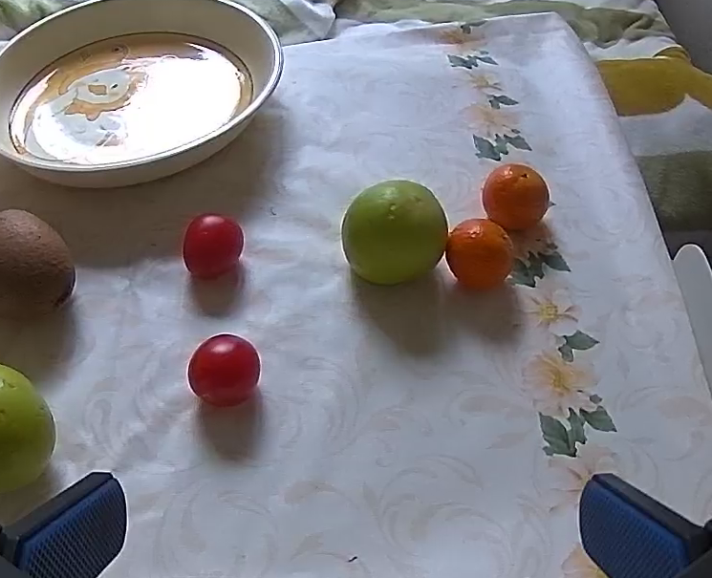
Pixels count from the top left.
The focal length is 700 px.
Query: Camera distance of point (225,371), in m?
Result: It's roughly 0.290 metres from the lens.
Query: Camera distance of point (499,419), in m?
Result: It's roughly 0.308 metres from the lens.
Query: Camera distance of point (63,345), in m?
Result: It's roughly 0.316 metres from the lens.
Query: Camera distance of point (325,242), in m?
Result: It's roughly 0.367 metres from the lens.
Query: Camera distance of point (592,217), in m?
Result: It's roughly 0.389 metres from the lens.
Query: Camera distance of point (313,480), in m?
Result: It's roughly 0.285 metres from the lens.
